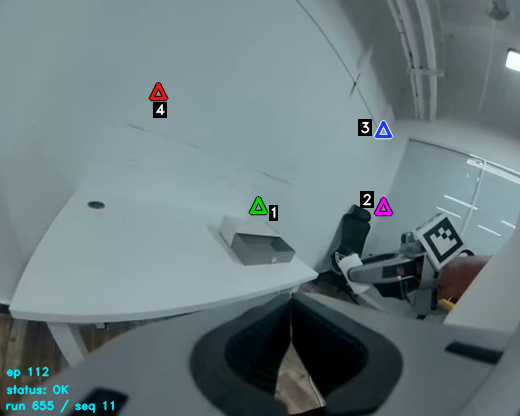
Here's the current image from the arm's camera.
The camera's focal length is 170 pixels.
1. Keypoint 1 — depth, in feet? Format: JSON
{"estimate_ft": 3.6}
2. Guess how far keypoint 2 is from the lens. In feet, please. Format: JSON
{"estimate_ft": 6.7}
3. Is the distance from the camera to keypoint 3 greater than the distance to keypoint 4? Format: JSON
{"estimate": true}
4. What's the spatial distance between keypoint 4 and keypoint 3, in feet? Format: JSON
{"estimate_ft": 7.8}
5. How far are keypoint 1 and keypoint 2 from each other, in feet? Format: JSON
{"estimate_ft": 6.4}
